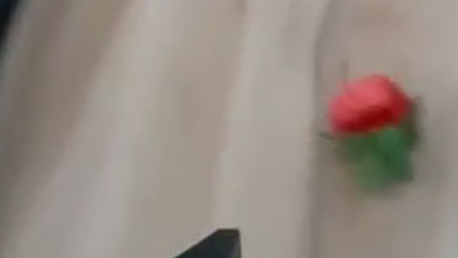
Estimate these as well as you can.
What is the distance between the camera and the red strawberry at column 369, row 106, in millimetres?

approx. 212 mm

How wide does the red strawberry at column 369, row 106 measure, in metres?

approx. 0.019 m

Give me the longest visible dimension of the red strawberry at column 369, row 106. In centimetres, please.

approx. 2.8 cm

